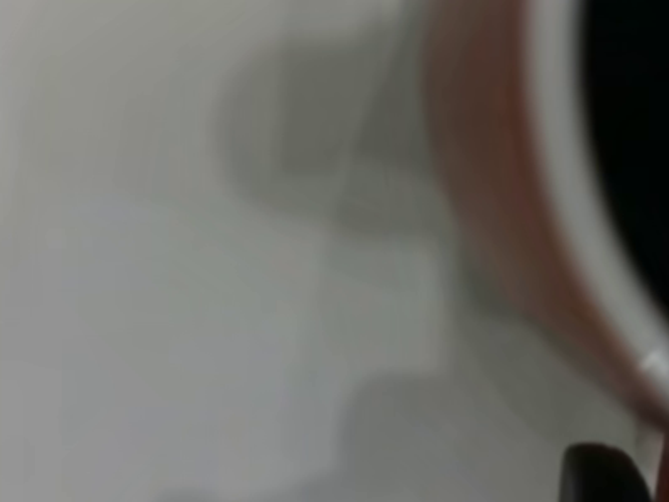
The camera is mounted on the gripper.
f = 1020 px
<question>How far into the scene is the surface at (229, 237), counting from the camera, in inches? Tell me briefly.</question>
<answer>6.6 inches, roughly.</answer>
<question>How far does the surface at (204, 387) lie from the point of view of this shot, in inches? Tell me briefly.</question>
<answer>Approximately 6.7 inches.</answer>
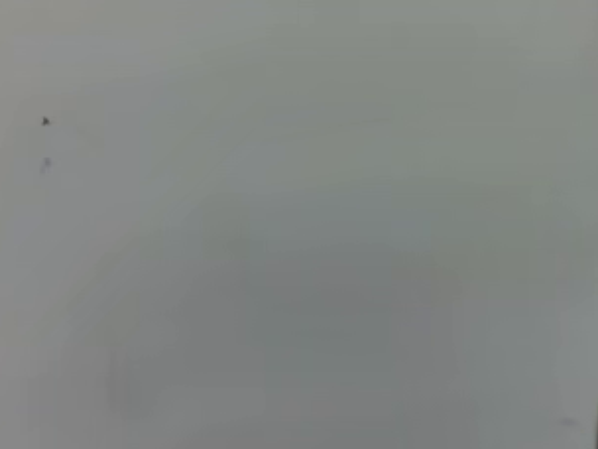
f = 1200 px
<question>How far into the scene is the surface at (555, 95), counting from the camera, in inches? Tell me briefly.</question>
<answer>20.6 inches, roughly.</answer>
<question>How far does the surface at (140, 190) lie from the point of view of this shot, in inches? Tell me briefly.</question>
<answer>Approximately 20.7 inches.</answer>
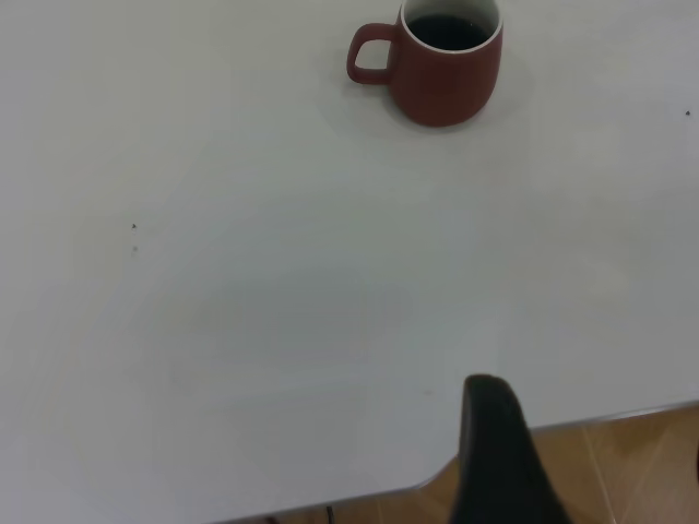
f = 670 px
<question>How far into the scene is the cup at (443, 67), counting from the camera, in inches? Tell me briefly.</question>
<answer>19.6 inches, roughly.</answer>
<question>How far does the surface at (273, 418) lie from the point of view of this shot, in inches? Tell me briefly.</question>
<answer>Approximately 18.2 inches.</answer>
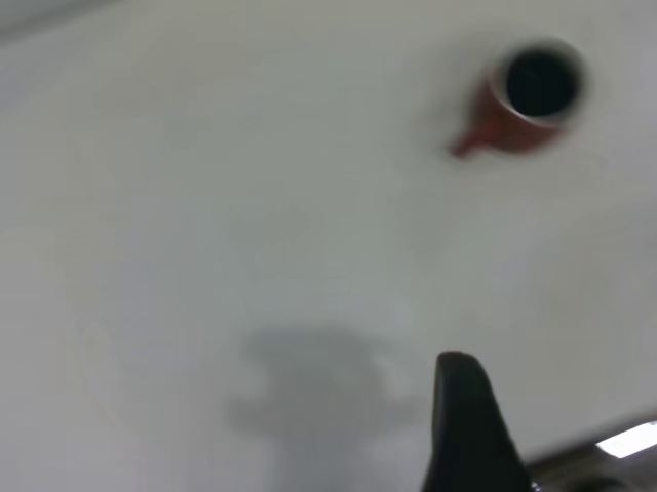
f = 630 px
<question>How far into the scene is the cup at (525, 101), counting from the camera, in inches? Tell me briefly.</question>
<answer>20.7 inches, roughly.</answer>
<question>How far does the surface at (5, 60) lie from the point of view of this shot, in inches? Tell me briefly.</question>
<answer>Approximately 24.7 inches.</answer>
